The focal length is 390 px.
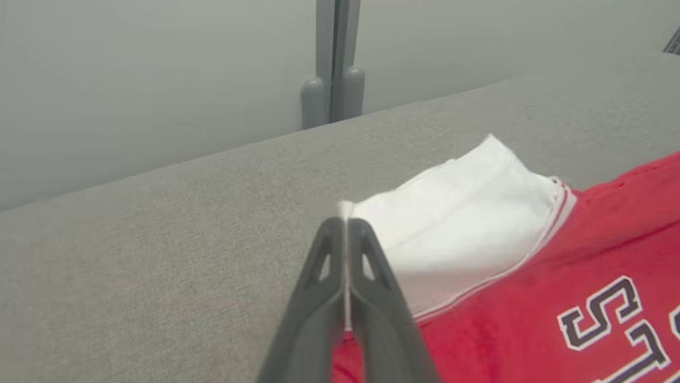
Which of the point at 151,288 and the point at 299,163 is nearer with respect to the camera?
the point at 151,288

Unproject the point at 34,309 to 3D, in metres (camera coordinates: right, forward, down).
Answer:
(-0.170, 0.213, 0.066)

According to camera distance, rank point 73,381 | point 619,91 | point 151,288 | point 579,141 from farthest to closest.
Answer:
point 619,91, point 579,141, point 151,288, point 73,381

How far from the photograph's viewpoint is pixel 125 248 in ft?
0.812

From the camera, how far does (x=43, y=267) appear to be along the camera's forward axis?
0.234 m

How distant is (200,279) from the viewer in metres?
0.234

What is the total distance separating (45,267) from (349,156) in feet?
0.733

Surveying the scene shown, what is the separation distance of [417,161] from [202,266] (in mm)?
190

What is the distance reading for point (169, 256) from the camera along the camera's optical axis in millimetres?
245

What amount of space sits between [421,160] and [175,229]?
0.201 m

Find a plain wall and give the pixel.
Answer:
(86, 17)

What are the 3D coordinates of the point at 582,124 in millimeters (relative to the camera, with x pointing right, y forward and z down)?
(265, 408, -73)

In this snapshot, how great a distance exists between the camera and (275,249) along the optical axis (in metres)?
0.253

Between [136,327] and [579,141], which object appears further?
[579,141]

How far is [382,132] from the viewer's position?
0.362m

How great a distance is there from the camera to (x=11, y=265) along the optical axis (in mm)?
235

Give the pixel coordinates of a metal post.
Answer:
(335,9)

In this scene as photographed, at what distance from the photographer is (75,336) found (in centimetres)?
20.4

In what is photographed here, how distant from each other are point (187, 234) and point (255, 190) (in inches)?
2.33
